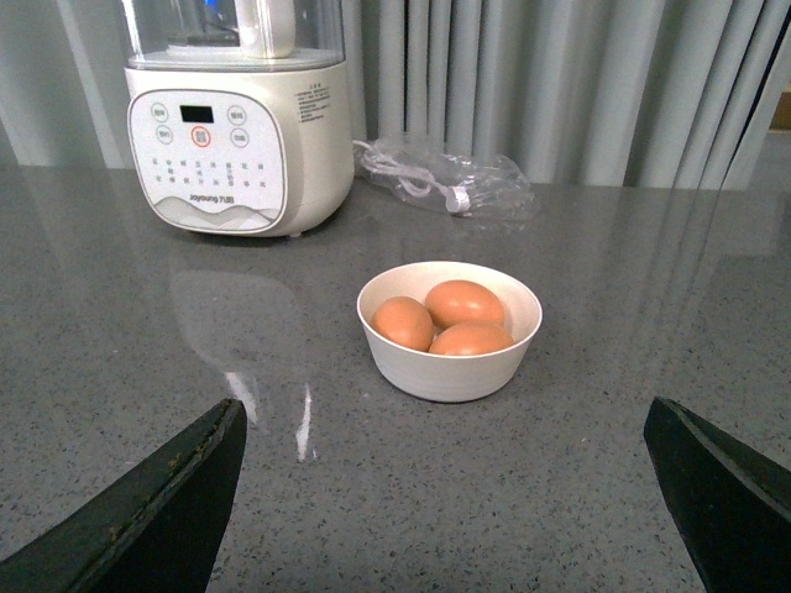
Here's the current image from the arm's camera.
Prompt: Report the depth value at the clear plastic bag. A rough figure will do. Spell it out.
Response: Twenty-six inches.

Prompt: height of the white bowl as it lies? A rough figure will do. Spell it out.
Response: Two inches.

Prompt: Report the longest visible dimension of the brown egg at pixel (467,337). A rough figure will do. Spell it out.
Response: Two inches.

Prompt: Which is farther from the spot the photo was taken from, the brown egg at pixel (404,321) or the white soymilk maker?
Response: The white soymilk maker.

